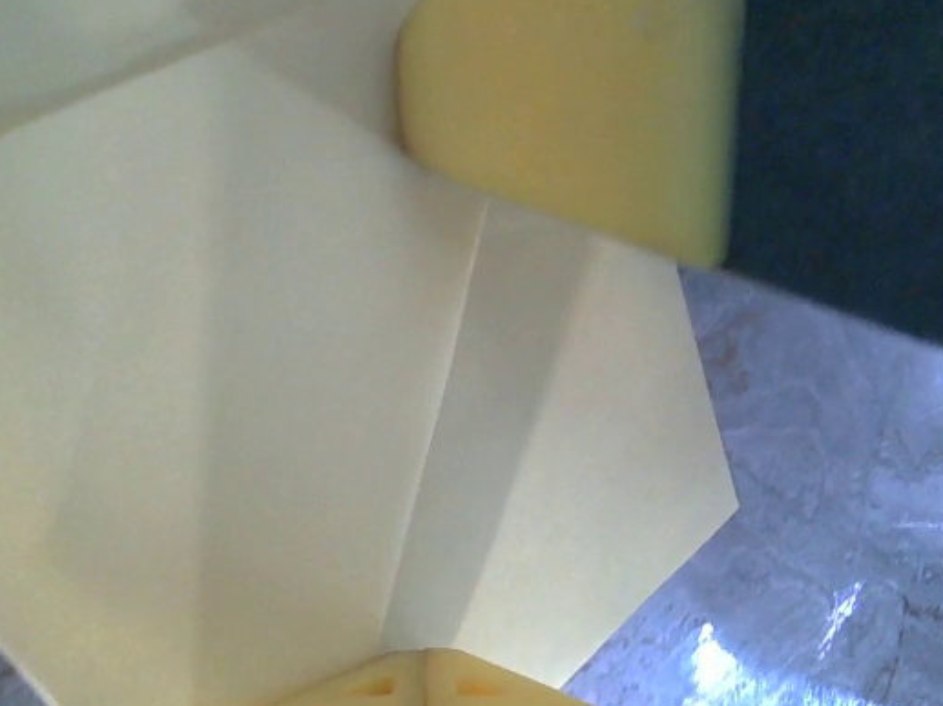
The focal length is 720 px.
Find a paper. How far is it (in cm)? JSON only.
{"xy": [134, 349], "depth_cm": 6.8}
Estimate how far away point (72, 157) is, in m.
0.06
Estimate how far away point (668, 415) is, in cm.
11.3
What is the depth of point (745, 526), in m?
0.13
